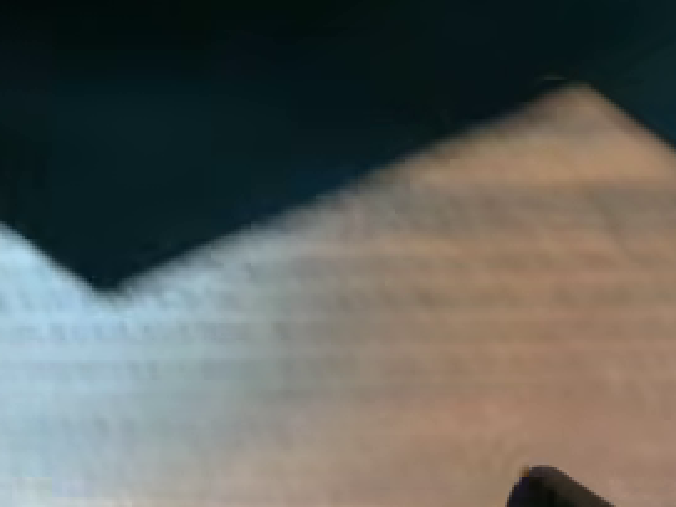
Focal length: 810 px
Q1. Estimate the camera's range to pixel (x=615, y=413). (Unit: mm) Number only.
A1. 166

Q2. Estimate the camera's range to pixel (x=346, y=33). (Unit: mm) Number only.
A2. 103

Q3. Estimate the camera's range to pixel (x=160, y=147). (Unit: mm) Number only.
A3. 106

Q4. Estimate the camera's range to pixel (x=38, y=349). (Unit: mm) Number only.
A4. 120

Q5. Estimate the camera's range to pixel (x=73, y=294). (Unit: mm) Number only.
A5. 116

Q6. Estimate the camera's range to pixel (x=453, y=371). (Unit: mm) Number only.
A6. 147

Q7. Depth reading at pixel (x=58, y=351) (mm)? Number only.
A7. 122

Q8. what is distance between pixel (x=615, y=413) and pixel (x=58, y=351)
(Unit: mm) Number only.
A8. 106

